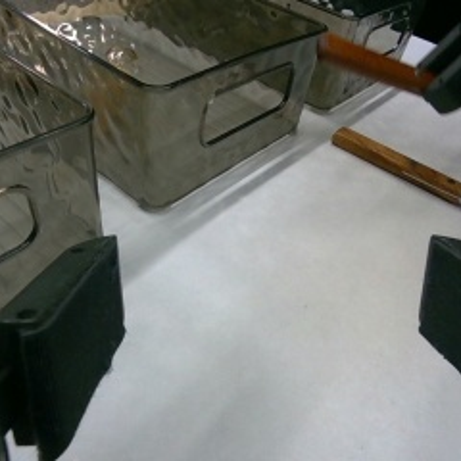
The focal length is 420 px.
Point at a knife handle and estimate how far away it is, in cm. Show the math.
Position in the image: (369, 64)
Opposite edges: (320, 44), (429, 83)
Apparent span = sqrt((429 - 320)^2 + (83 - 44)^2) = 116 px
Physical span ≈ 6.7 cm
Depth = focal length * physical span / apparent span = 420 * 6.7 / 116 = 24.3 cm
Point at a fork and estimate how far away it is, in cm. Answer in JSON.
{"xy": [454, 193], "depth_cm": 27.6}
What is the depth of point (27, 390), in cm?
6.5
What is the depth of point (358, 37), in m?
0.312
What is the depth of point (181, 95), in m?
0.195
